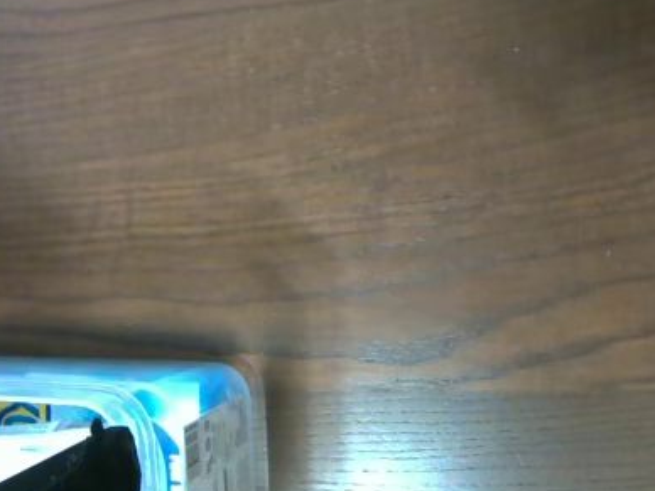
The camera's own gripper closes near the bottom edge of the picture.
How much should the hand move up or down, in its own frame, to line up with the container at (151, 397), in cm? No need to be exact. Down 7cm.
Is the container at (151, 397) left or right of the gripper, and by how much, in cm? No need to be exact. Left 10cm.
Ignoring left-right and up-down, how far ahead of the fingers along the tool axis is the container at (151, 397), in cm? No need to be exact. Approx. 11cm.
